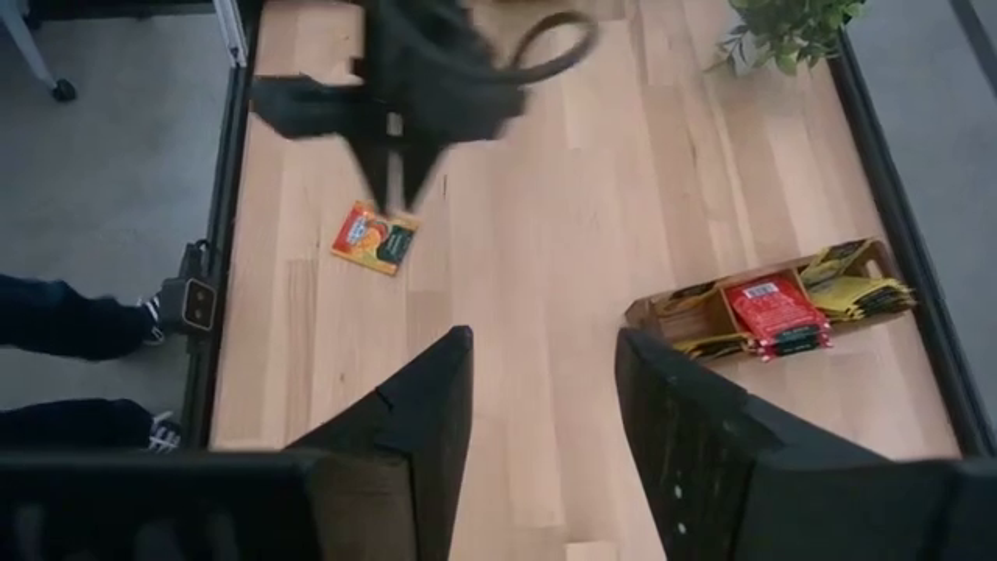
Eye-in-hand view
lateral correction for the tea sachets seen at (778, 312): right
remaining TCP advance to the tea sachets seen at (778, 312) (centimetres): 33
